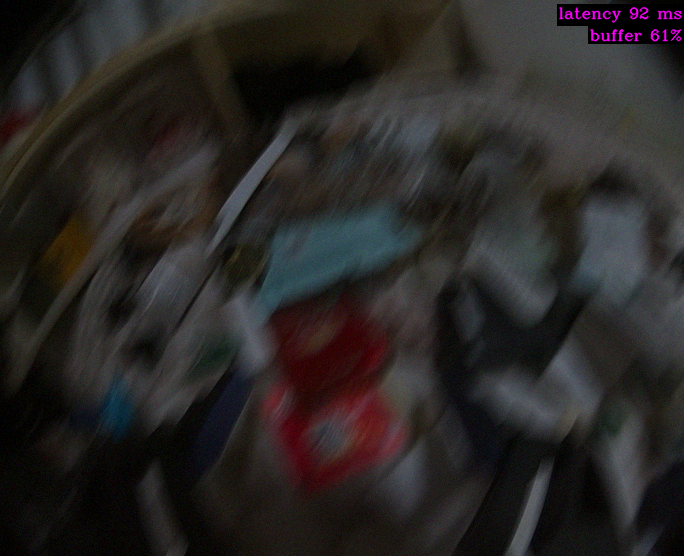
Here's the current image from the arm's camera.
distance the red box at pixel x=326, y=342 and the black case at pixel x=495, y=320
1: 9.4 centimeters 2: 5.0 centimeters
1

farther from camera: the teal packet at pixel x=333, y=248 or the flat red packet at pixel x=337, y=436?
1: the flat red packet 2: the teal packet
2

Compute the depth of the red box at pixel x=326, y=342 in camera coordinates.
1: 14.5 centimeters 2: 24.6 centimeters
1

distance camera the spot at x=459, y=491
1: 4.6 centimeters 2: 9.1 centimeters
2

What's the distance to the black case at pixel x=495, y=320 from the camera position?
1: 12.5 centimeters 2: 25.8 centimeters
1

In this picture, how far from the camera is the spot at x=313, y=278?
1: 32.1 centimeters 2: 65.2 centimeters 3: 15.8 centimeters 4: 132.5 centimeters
3

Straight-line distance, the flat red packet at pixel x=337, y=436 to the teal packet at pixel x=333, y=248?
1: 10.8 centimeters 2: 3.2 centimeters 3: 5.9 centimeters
1

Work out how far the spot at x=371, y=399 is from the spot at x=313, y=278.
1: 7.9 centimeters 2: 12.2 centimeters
1

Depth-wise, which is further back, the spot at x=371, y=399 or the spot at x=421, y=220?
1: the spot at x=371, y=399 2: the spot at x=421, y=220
2

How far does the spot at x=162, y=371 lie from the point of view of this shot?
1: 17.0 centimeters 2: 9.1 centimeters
1

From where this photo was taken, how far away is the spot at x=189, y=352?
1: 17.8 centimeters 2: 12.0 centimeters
1

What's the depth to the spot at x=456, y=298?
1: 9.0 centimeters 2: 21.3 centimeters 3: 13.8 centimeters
3

